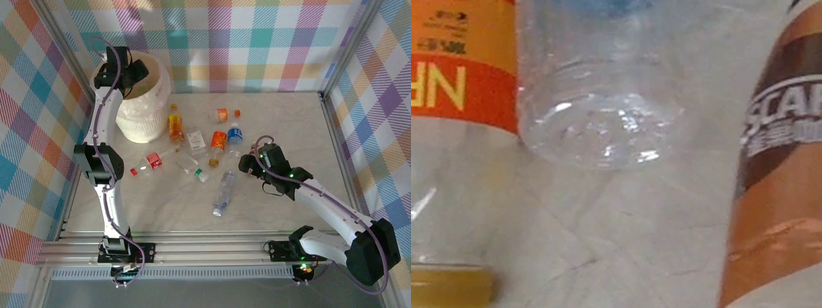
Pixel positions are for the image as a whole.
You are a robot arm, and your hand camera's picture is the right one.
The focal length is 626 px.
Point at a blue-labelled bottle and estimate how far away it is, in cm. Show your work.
Position in the image: (592, 16)
Edge pixels: (516, 19), (673, 13)
Size in pixels = sqrt((673 - 516)^2 + (19 - 13)^2) = 157 px
Physical size: about 6.0 cm
Depth = focal length * physical size / size in pixels = 626 * 6.0 / 157 = 23.9 cm
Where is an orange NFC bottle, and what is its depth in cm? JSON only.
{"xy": [437, 88], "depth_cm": 23.0}
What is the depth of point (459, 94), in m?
0.233
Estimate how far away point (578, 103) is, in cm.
21.7
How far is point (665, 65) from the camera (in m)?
0.230
